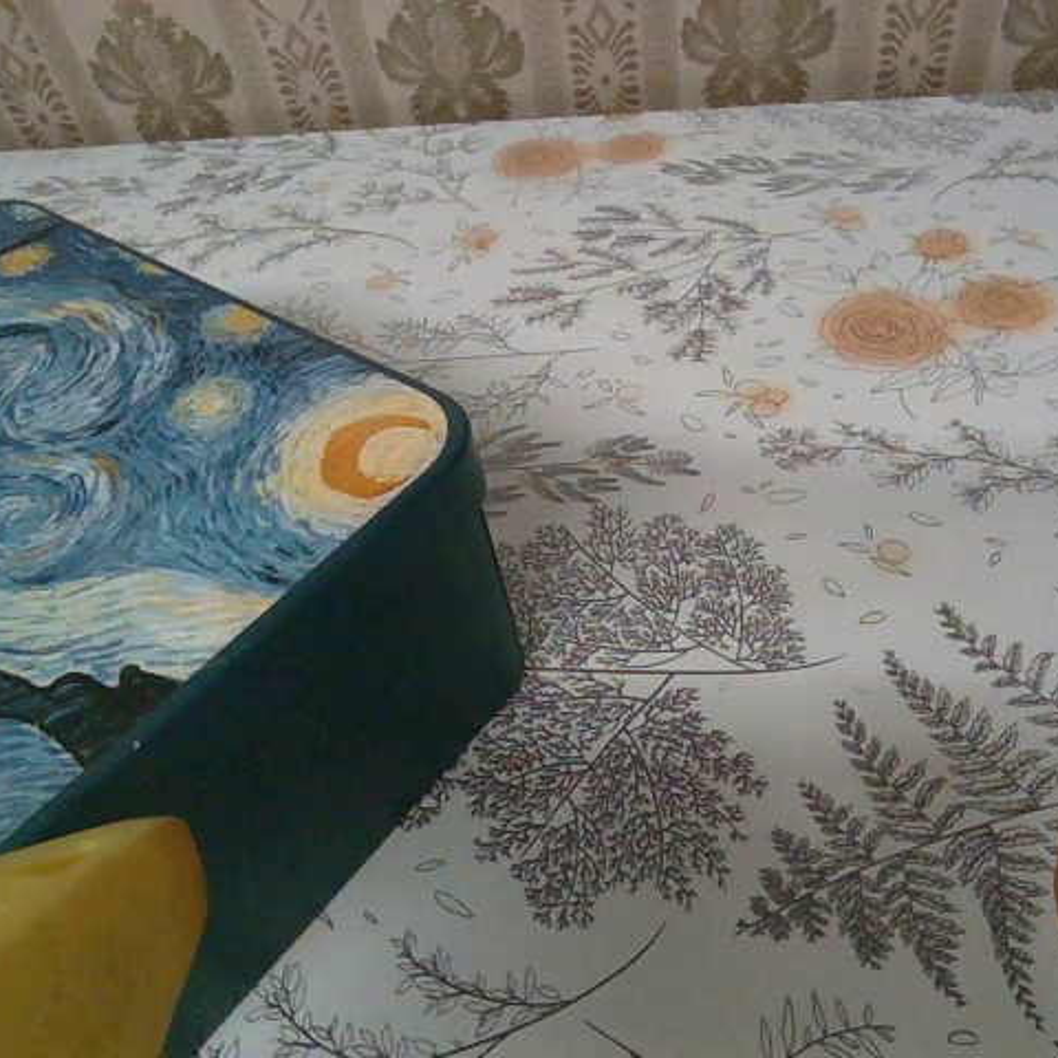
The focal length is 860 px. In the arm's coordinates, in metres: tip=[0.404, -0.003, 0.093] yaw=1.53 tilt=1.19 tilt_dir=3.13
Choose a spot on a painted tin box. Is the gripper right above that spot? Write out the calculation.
Painted tin box: at (208, 596)
Going straight down, the gripper lands at: (662, 1036)
Offset right in the image: about -0.062 m
Offset up in the image: about 0.043 m
Image right, in the arm's axes = (cos(yaw), sin(yaw)) = (cos(1.53), sin(1.53)) = (0.041, 0.999)
Image up, in the arm's axes = (-sin(yaw), cos(yaw)) = (-0.999, 0.041)
Move = offset right * image right + offset up * image up = -0.062 * (0.041, 0.999) + 0.043 * (-0.999, 0.041) = (-0.045, -0.060) m
New position = tip + move = (0.404, -0.003) + (-0.045, -0.060) = (0.359, -0.063) m
Distance to move = sqrt((-0.045)^2 + (-0.060)^2) = 0.075 m
Lined up (within 0.02 m)? 0.075 >= 0.02, so no
